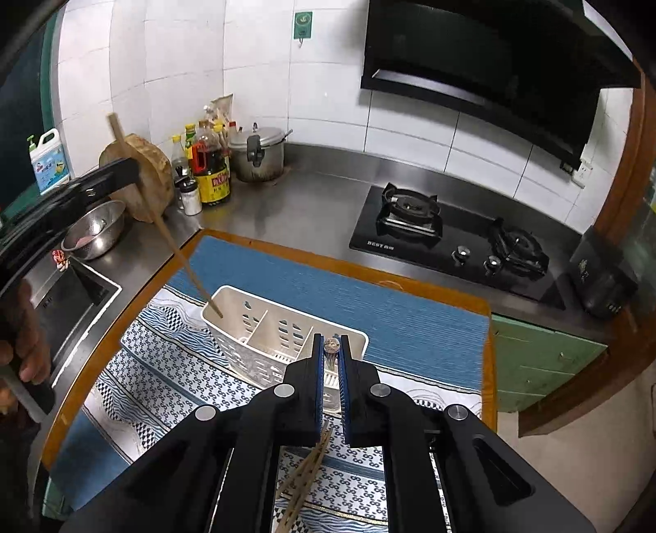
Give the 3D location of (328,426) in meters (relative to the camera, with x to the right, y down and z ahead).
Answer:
(0.002, 0.211, 0.319)

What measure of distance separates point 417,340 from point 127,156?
0.898 metres

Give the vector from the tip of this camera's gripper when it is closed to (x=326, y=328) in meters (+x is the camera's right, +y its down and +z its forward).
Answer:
(-0.001, 0.021, 0.160)

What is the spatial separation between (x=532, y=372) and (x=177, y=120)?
1.636 m

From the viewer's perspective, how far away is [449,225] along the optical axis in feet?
2.574

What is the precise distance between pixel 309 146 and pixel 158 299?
0.805 metres

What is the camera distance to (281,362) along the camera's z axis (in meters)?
0.244

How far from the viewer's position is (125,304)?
0.456 meters

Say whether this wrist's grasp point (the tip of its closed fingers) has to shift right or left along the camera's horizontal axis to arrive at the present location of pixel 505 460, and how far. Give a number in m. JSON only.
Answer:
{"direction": "right", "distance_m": 0.048}

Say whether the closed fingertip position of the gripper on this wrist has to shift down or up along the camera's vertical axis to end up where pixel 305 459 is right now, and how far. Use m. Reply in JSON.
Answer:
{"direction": "down", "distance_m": 0.212}

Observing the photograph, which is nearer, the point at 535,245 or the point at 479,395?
the point at 479,395

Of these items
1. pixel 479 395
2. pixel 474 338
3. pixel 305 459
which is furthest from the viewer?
pixel 474 338

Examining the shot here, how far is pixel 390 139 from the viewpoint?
837 millimetres

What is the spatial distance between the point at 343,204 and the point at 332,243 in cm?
22.3

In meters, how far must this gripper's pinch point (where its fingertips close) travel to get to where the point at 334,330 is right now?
0.158

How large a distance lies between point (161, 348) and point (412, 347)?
1.498 ft

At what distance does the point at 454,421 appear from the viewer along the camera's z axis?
0.199 ft

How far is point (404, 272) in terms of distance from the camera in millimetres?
599

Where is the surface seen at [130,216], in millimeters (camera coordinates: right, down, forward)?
(-722, -231, 700)

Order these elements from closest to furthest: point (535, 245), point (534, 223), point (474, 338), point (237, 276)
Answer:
point (474, 338) < point (237, 276) < point (535, 245) < point (534, 223)

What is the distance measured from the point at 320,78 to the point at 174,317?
36.41 inches

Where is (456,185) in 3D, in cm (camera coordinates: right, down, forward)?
(50.5, -36.6, 84.3)

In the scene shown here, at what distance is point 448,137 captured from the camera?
752 millimetres

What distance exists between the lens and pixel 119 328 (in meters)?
0.400

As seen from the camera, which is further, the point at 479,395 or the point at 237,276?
the point at 237,276

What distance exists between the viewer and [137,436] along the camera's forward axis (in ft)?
0.851

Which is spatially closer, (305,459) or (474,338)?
(305,459)
